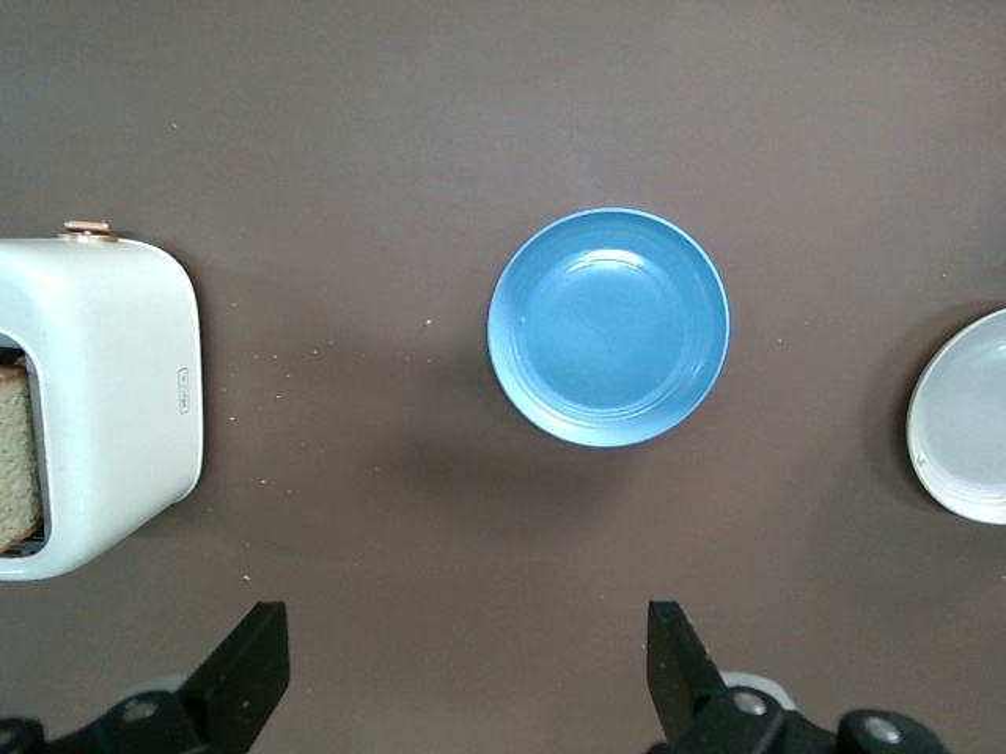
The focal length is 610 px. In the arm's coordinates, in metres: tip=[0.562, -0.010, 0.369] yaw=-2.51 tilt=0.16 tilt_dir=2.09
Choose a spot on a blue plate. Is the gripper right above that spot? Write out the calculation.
Blue plate: pixel (609, 314)
Where the gripper would land: (503, 352)
Gap right in the picture ≈ 0.089 m
Gap up in the picture ≈ 0.029 m
Picture right, in the arm's axes = (cos(yaw), sin(yaw)) = (cos(-2.51), sin(-2.51)) = (-0.807, -0.590)
Picture up, in the arm's axes = (-sin(yaw), cos(yaw)) = (0.590, -0.807)
Move = gap right · picture right + gap up · picture up = 0.089 · (-0.807, -0.590) + 0.029 · (0.590, -0.807) = (-0.055, -0.076) m
Target = tip + move = (0.562, -0.010) + (-0.055, -0.076) = (0.507, -0.086) m
Distance to move = √((-0.055)² + (-0.076)²) = 0.094 m
Lined up (within 0.02 m)? 0.094 ≥ 0.02, so no
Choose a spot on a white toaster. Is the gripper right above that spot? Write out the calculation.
White toaster: pixel (99, 313)
Where the gripper would land: (503, 352)
Gap right in the picture ≈ -0.260 m
Gap up in the picture ≈ 0.053 m
Picture right, in the arm's axes = (cos(yaw), sin(yaw)) = (cos(-2.51), sin(-2.51)) = (-0.807, -0.590)
Picture up, in the arm's axes = (-sin(yaw), cos(yaw)) = (0.590, -0.807)
Move = gap right · picture right + gap up · picture up = -0.260 · (-0.807, -0.590) + 0.053 · (0.590, -0.807) = (0.241, 0.111) m
Target = tip + move = (0.562, -0.010) + (0.241, 0.111) = (0.803, 0.101) m
Distance to move = √(0.241² + 0.111²) = 0.265 m
Lined up (within 0.02 m)? 0.265 ≥ 0.02, so no
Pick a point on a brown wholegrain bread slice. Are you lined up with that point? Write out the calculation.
Brown wholegrain bread slice: pixel (19, 462)
Where the gripper would land: (503, 352)
Gap right in the picture ≈ -0.302 m
Gap up in the picture ≈ -0.035 m
Picture right, in the arm's axes = (cos(yaw), sin(yaw)) = (cos(-2.51), sin(-2.51)) = (-0.807, -0.590)
Picture up, in the arm's axes = (-sin(yaw), cos(yaw)) = (0.590, -0.807)
Move = gap right · picture right + gap up · picture up = -0.302 · (-0.807, -0.590) + (-0.035) · (0.590, -0.807) = (0.223, 0.206) m
Target = tip + move = (0.562, -0.010) + (0.223, 0.206) = (0.785, 0.196) m
Distance to move = √(0.223² + 0.206²) = 0.304 m
Lined up (within 0.02 m)? 0.304 ≥ 0.02, so no
